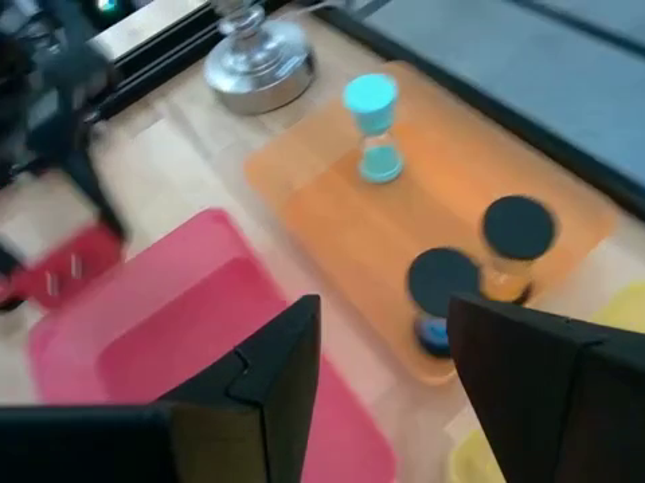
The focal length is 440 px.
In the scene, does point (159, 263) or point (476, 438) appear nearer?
point (476, 438)

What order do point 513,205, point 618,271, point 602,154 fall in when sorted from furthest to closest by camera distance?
point 602,154
point 618,271
point 513,205

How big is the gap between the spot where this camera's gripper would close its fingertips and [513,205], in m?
0.206

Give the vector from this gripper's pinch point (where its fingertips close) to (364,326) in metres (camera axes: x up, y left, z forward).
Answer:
(-0.053, -0.018, 0.256)

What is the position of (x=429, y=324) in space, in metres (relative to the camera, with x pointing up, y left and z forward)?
(-0.061, -0.079, 0.316)

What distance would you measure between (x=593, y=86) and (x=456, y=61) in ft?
1.603

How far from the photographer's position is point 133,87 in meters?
0.575

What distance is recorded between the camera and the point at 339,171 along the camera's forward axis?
1.485 ft

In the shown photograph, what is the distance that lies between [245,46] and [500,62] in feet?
4.532

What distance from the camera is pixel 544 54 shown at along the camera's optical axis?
1548mm

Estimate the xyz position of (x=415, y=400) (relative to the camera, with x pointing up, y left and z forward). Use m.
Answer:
(-0.121, -0.071, 0.326)

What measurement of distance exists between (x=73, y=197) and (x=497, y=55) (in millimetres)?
1573

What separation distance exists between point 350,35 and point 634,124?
1233 mm

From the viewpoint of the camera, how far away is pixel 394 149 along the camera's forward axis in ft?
1.359

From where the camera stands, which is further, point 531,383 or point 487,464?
point 487,464

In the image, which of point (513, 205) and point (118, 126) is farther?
point (118, 126)

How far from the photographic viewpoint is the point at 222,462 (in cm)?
4.8

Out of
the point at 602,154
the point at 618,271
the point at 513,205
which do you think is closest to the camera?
the point at 513,205

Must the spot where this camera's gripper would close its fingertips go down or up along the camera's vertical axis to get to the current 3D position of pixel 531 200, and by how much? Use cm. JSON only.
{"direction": "up", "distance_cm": 4.6}

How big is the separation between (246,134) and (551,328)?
0.479 metres

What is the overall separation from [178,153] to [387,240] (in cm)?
27.7

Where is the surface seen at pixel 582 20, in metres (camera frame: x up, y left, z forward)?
(0.852, -1.002, 1.601)

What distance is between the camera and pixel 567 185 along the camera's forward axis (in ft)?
1.259

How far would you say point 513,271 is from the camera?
0.955 ft

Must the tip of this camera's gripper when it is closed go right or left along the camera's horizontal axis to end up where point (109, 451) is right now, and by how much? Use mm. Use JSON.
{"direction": "left", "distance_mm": 35}

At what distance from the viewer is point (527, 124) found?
1.368 ft

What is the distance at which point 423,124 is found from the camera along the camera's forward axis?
459 mm
